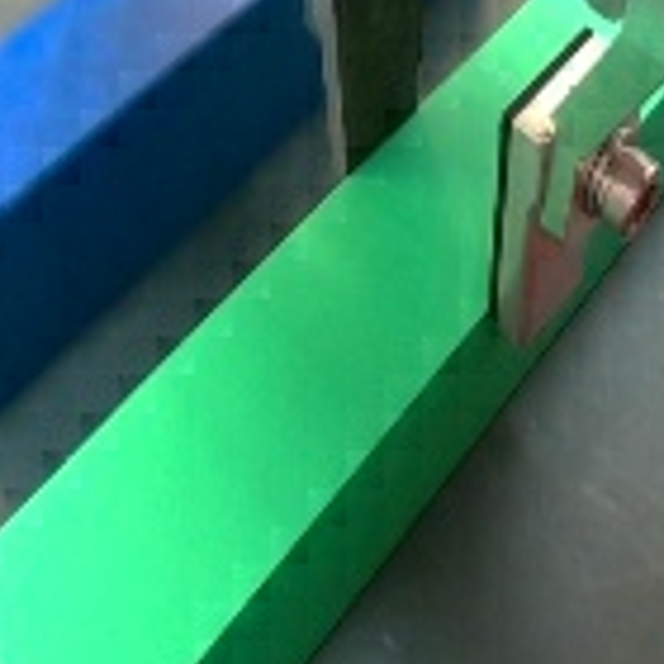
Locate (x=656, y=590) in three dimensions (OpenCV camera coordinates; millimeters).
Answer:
(67, 40, 145)

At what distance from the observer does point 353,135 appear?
16.9 cm

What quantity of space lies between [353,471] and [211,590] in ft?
0.094

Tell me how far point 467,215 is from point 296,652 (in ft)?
0.249

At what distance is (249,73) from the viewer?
0.633 ft

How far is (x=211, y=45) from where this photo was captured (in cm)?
18.0

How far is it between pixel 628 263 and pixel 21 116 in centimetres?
14.6

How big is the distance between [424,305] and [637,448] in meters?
0.057

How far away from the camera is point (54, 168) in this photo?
165mm

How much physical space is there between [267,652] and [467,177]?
8.5 centimetres

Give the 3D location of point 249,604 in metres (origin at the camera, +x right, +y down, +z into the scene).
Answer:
(-0.014, 0.035, 0.125)

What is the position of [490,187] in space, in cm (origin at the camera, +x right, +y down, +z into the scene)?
(3.5, -2.4, 15.9)

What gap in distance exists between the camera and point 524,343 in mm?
147

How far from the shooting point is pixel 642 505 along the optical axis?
0.505 ft

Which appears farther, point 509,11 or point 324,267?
point 509,11

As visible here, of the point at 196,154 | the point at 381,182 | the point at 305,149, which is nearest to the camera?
the point at 381,182

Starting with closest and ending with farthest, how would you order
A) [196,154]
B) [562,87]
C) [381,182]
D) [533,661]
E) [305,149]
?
1. [562,87]
2. [533,661]
3. [381,182]
4. [196,154]
5. [305,149]

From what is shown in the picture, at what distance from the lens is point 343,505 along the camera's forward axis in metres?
0.136

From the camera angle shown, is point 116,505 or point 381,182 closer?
point 116,505

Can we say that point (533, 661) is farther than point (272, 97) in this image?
No

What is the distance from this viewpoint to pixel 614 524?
153mm

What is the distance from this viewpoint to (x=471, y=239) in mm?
154

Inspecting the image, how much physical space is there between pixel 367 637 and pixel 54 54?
0.123 m
